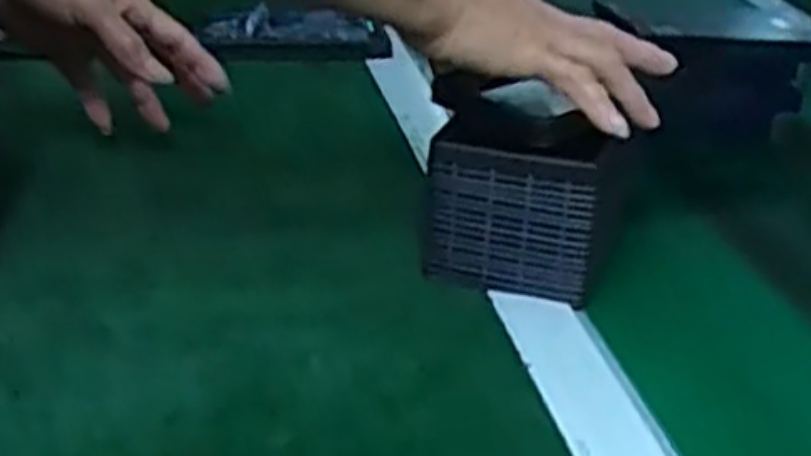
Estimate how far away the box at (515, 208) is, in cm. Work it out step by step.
Opposite edges: (530, 81), (530, 297)
True size ≈ 11.6 cm
Apparent size = 297 - 81 = 216 px
Focal length ≈ 1100 px
Distance = focal length * true size / apparent size = 1100 * 11.6 / 216 = 59.1 cm
